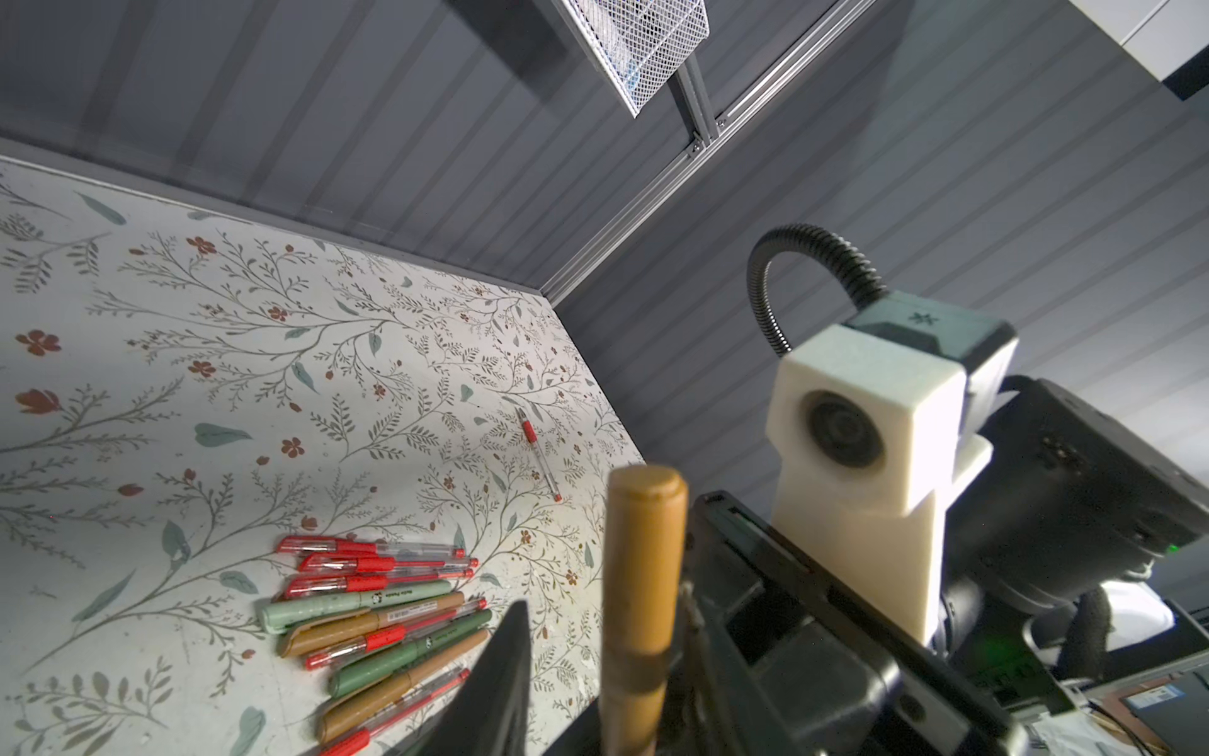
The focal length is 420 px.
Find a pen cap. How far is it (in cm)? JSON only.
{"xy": [367, 670], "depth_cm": 27.9}
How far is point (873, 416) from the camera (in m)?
0.086
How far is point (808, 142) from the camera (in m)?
0.772
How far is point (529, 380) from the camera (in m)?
0.677
